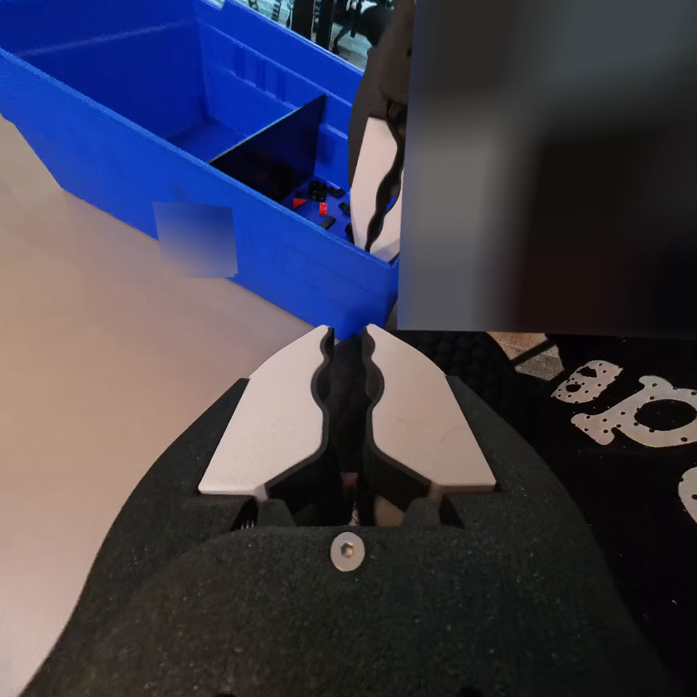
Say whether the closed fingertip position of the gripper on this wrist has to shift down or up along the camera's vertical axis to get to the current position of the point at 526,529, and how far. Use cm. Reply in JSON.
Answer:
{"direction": "down", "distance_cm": 4.3}

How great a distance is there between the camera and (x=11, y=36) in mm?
179

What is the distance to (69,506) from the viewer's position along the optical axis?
5.86 inches

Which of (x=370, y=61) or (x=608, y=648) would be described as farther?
(x=370, y=61)

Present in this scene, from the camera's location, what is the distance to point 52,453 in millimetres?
157

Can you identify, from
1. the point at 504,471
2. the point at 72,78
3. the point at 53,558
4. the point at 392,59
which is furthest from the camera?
the point at 72,78

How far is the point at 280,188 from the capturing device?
0.29 meters

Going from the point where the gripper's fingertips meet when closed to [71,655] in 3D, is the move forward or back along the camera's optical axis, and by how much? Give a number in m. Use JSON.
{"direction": "back", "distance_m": 0.102}

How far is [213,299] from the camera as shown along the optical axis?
22.9 cm

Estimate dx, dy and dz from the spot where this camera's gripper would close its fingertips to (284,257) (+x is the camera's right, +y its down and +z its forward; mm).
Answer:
(-40, -48, 36)

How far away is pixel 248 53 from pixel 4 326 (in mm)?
310

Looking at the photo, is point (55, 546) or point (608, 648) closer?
point (608, 648)

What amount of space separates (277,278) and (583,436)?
0.24 metres

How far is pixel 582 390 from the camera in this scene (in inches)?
8.68

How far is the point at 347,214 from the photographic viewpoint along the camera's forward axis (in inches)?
12.52

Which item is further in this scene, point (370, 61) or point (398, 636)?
point (370, 61)

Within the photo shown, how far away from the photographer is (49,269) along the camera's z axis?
20.5cm

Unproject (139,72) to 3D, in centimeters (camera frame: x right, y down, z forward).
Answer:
(-17.9, -23.7, 25.1)

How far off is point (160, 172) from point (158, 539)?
190 millimetres

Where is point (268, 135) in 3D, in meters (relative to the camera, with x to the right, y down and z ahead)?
(-0.063, -0.167, 0.229)

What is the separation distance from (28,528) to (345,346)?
193 mm

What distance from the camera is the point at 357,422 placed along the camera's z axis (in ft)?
0.63

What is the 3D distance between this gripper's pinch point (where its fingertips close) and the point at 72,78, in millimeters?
283

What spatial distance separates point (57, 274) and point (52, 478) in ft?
0.46

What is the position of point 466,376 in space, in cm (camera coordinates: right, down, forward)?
(9.6, 2.2, 23.7)

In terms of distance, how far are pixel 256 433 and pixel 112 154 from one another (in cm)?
20.3

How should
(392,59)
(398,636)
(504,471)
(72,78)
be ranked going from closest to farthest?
1. (398,636)
2. (504,471)
3. (392,59)
4. (72,78)
